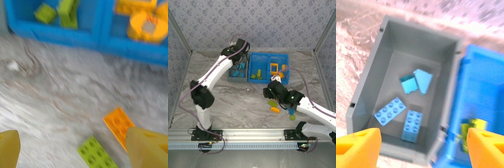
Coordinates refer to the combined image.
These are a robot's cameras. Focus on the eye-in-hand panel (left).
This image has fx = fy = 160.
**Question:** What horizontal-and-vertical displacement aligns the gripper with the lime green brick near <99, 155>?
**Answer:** 1.5 inches to the right; 5.0 inches down

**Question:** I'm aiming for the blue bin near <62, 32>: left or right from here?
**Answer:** left

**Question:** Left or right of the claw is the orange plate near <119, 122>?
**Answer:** right

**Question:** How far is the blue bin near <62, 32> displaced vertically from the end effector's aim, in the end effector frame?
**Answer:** 1.0 inches up

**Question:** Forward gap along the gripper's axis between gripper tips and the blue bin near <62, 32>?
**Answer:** about 7.4 inches

